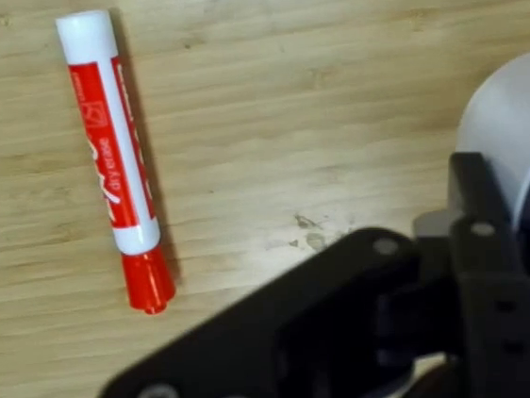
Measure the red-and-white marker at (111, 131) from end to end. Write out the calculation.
Physical size ≈ 12.4 cm
Opposite edges: (80, 13), (160, 312)
Size in the image = √((160 - 80)² + (312 - 13)²) = 310 px
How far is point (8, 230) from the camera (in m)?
0.291
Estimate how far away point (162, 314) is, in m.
0.302
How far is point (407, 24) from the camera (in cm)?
26.2
